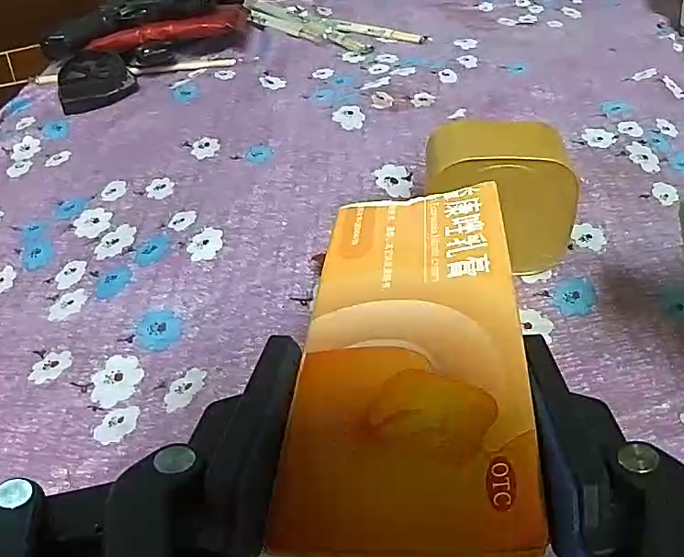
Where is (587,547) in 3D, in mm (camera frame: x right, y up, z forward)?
(33, -39, 67)

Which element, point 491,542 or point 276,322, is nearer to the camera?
point 491,542

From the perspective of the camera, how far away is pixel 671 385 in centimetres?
19.2

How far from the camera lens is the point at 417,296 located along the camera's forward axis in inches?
4.88

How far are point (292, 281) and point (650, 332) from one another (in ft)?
0.521

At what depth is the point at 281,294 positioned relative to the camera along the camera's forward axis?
9.86 inches

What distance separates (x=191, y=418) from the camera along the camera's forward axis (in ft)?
0.671

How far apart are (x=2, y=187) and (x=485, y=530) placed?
0.370 m

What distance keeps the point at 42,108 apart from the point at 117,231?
21.0 centimetres

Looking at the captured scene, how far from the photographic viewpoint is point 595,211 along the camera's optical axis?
0.908 ft

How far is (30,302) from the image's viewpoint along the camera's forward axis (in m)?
0.256

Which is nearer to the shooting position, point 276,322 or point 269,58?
point 276,322

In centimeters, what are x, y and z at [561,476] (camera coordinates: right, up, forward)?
(3.3, -3.2, 8.0)

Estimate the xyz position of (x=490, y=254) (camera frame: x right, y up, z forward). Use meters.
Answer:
(0.034, 0.005, 0.127)

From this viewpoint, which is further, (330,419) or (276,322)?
(276,322)

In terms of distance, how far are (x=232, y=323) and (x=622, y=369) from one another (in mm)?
161

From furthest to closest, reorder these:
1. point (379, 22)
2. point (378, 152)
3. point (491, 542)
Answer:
point (379, 22)
point (378, 152)
point (491, 542)

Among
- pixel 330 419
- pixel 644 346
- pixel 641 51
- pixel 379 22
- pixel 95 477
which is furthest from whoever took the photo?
pixel 379 22

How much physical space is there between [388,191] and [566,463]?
23.4cm

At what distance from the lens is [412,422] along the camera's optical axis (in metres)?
0.100

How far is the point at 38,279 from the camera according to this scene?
26.8cm

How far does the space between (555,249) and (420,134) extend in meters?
0.142

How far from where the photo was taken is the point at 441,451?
3.70 inches
